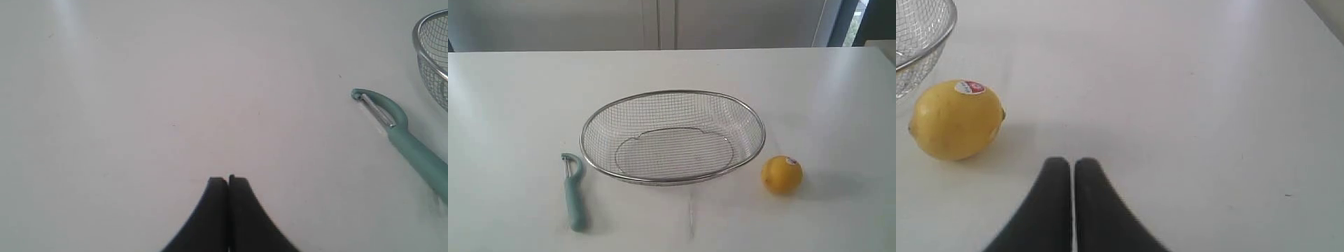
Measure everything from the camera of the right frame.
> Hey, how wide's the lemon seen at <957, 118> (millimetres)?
63 millimetres
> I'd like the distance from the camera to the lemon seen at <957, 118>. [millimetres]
321 millimetres
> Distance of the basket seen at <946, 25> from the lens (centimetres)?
39.3 centimetres
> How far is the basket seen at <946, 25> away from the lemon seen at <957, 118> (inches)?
4.2 inches
